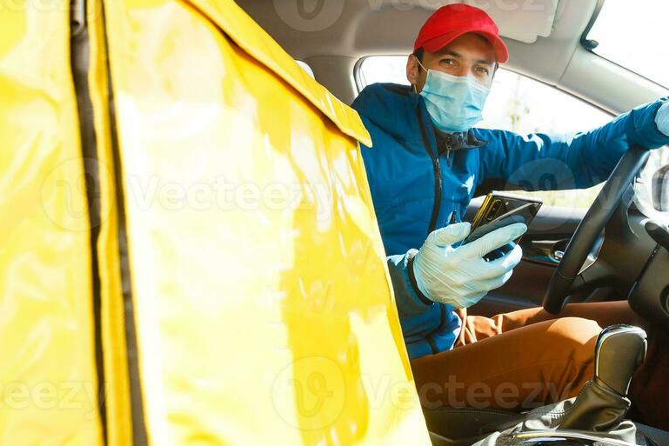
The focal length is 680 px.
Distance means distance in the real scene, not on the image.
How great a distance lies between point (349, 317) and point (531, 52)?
5.80 feet

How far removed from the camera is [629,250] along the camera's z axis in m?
1.38

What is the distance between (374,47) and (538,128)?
28.9 inches

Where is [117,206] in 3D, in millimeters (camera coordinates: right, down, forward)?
(-138, -11, 447)

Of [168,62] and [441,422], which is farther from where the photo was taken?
[441,422]

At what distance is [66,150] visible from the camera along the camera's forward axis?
1.51ft

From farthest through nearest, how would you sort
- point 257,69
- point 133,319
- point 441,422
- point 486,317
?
point 486,317 > point 441,422 > point 257,69 > point 133,319

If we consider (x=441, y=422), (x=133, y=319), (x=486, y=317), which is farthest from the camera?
(x=486, y=317)

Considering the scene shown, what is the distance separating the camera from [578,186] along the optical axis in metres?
1.90

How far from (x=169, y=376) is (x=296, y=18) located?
2115 millimetres

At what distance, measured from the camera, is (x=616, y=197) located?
135 centimetres

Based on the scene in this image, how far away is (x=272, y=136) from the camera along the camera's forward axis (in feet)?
2.05

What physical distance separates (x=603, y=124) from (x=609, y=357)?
3.20ft

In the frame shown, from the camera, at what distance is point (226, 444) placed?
1.56 feet

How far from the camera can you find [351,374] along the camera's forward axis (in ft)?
2.23

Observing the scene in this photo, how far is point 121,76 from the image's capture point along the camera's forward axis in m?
0.46

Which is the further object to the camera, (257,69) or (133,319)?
(257,69)

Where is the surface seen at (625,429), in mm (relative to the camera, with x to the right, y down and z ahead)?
(461, 326, 1059)

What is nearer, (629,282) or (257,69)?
(257,69)

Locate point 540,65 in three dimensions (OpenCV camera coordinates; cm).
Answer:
(68, -52, 221)

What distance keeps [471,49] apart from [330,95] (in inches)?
39.6

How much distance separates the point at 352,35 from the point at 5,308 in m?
2.11

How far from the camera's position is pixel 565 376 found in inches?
51.0
